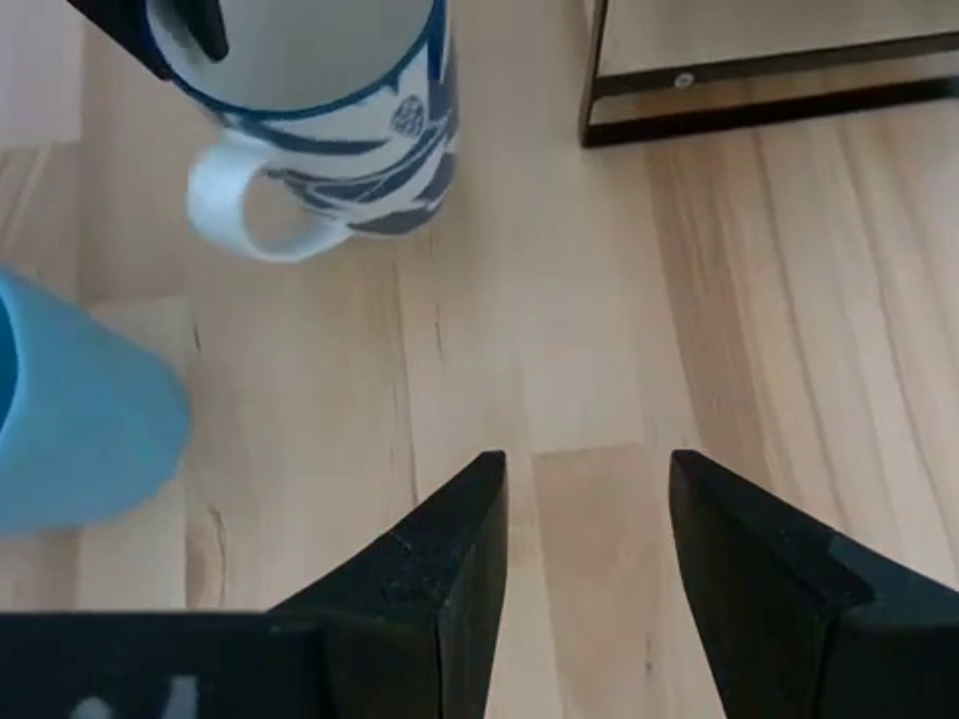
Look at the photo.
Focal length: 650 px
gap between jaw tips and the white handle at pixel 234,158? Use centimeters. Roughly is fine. 14
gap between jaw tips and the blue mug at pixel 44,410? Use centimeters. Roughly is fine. 16
